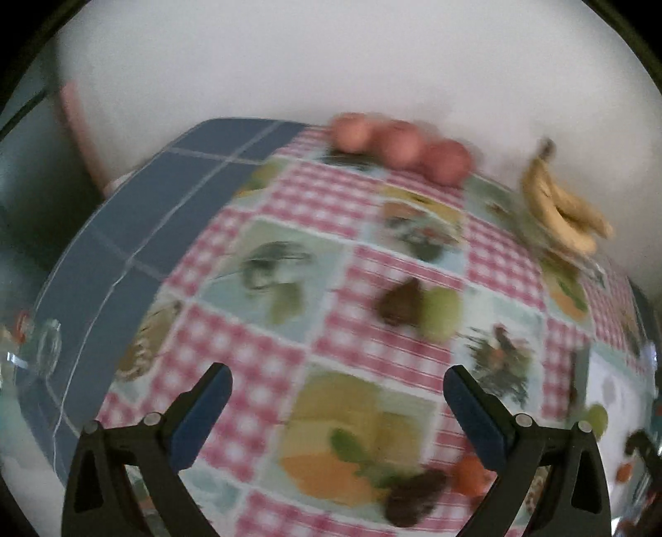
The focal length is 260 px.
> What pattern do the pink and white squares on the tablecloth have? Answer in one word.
Checkered
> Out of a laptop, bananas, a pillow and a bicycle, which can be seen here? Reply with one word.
Bananas
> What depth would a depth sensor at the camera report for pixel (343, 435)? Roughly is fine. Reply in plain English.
Approximately 18 cm.
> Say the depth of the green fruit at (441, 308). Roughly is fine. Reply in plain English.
About 20 cm from the camera.
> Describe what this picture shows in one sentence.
A gripper with two dark fingers is held over a table with a patterned cloth, where various fruits are placed near a white wall.
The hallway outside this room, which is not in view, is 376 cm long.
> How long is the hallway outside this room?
The hallway is 376 cm long.
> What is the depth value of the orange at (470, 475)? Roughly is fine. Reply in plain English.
14 cm or so.
